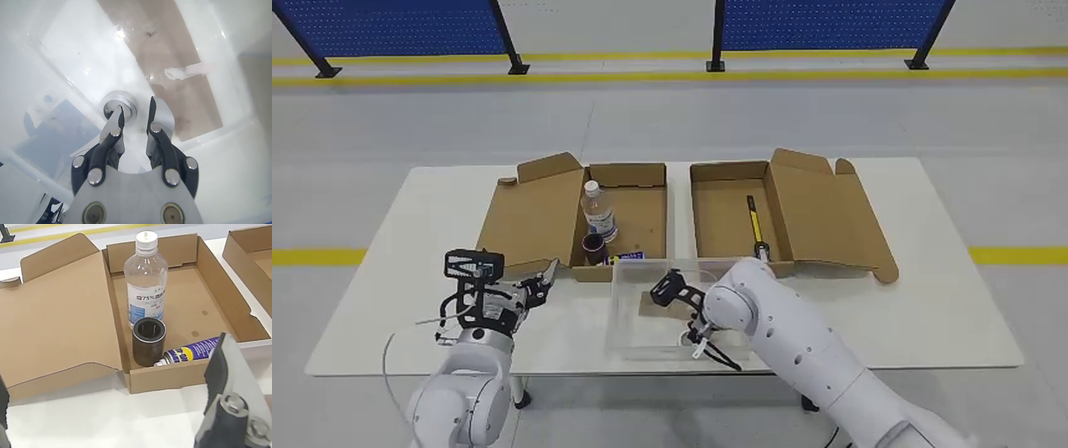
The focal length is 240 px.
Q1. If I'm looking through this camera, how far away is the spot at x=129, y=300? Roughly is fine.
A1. 39 cm.

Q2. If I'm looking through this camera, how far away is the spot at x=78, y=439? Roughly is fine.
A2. 34 cm.

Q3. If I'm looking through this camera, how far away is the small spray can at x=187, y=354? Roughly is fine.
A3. 37 cm.

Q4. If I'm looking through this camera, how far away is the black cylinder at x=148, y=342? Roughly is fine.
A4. 36 cm.

